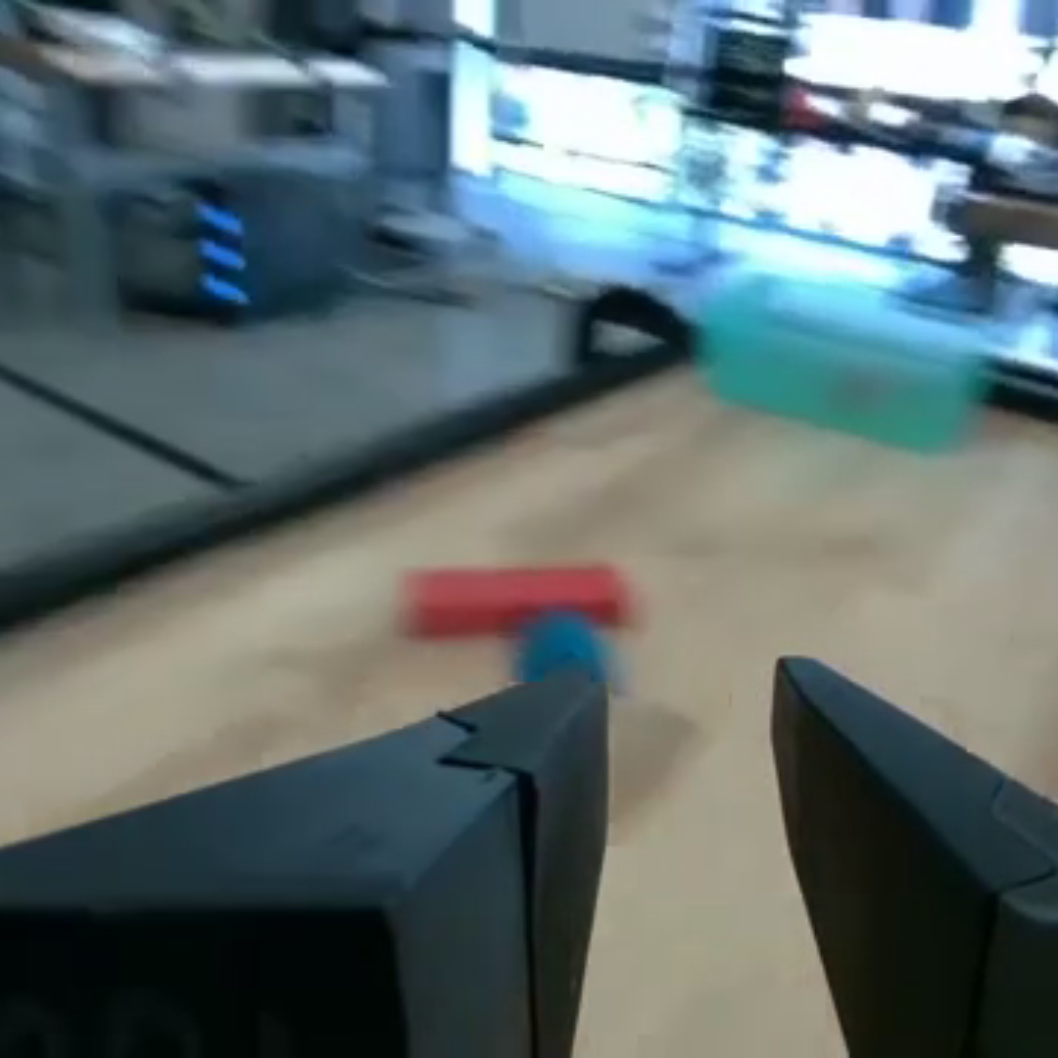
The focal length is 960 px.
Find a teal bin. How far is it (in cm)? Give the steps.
Position in the image: (836, 357)
Edges: (701, 317), (982, 393)
Apparent size = sqrt((982 - 701)^2 + (393 - 317)^2) = 291 px
Physical size: about 18.5 cm
Depth = focal length * physical size / apparent size = 960 * 18.5 / 291 = 61.0 cm
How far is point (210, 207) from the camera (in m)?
3.427
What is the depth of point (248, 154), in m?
3.584
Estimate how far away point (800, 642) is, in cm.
40.2
